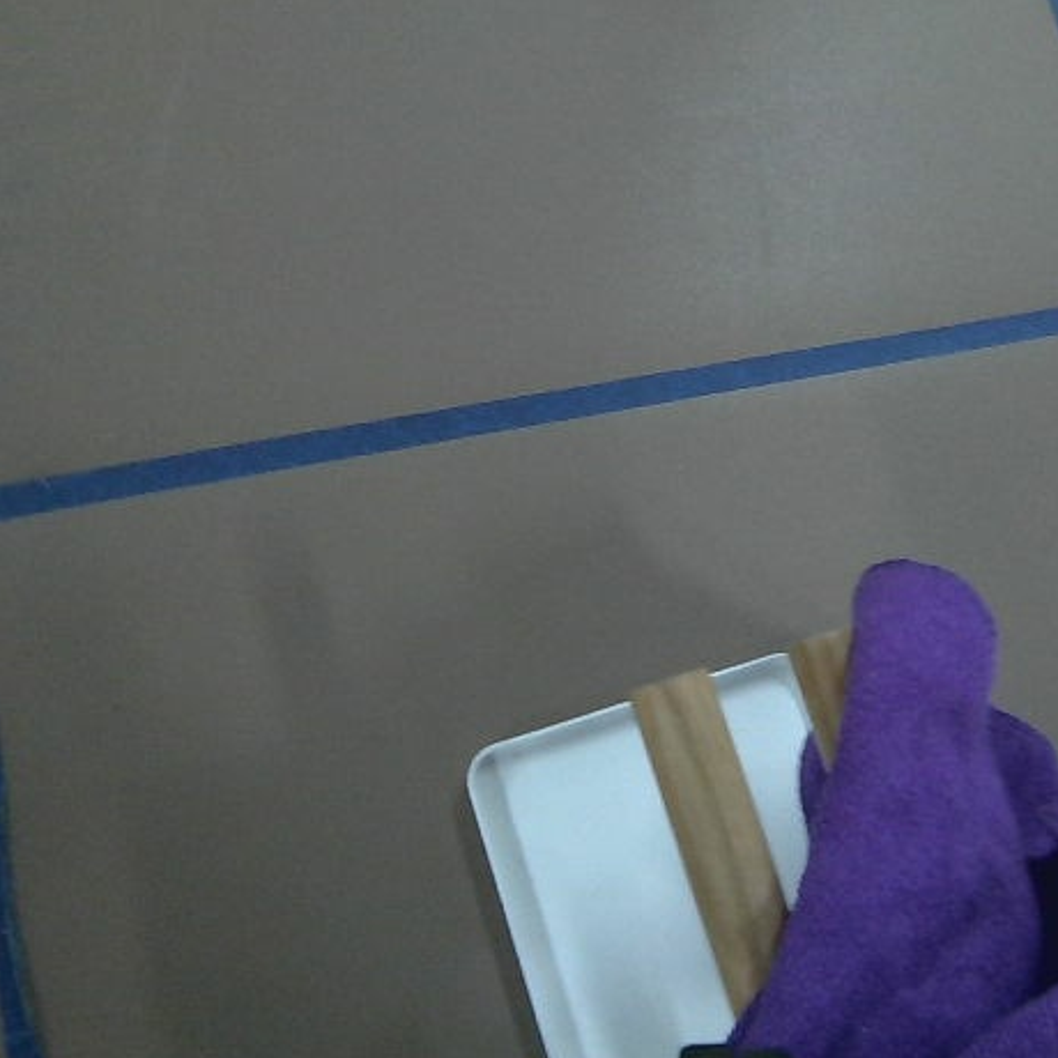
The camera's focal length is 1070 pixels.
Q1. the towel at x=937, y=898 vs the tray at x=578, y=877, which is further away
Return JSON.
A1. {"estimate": "tray"}

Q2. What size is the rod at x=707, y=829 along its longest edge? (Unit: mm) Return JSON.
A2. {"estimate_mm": 62}

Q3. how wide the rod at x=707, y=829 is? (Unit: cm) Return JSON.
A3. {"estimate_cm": 1.7}

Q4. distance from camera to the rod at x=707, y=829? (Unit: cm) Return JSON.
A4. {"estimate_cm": 21.9}

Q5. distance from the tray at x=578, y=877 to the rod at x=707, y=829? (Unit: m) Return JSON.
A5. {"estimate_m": 0.098}

